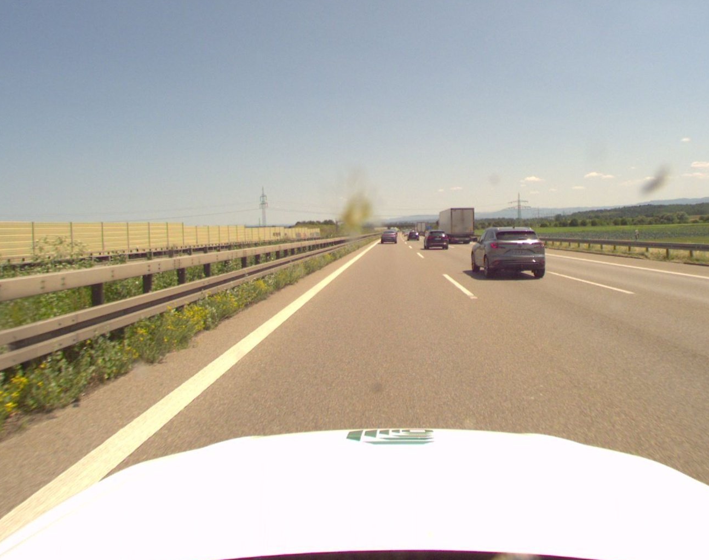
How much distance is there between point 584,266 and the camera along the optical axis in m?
21.1

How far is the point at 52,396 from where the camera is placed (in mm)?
4908

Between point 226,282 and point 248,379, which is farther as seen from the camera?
point 226,282

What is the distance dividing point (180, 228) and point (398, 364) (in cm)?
7007

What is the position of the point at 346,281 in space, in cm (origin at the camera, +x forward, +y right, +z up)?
(1647, -20, -1)

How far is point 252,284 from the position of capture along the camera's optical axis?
11.8 m

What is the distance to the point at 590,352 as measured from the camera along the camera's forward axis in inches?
258

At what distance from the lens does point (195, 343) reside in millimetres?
7578

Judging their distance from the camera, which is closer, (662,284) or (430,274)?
(662,284)

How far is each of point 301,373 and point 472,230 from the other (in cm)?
5263

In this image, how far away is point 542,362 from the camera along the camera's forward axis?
616cm

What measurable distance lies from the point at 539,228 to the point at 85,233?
151 feet

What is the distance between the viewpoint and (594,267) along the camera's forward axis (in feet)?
65.7

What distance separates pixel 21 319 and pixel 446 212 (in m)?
59.9

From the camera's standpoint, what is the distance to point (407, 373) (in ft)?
19.3

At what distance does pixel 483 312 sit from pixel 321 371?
473 cm

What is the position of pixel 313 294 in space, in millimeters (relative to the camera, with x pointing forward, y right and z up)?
(13233, -966, -321)

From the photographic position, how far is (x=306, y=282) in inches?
641

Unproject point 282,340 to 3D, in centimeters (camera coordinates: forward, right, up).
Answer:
(769, -100, -83)

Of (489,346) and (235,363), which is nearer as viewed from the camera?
(235,363)

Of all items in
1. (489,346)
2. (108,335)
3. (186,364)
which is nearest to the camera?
(108,335)

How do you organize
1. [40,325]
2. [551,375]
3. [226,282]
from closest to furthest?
[40,325] < [551,375] < [226,282]

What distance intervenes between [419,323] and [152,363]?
410 cm
